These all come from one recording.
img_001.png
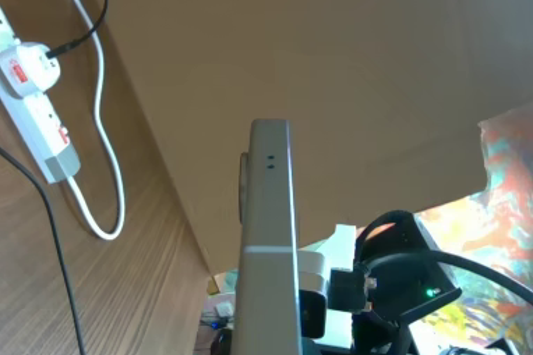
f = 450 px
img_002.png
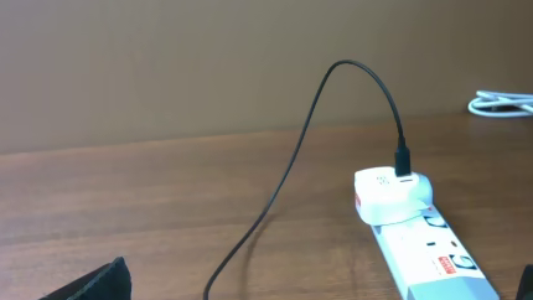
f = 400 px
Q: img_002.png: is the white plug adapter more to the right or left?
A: right
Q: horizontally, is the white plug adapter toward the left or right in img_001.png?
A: left
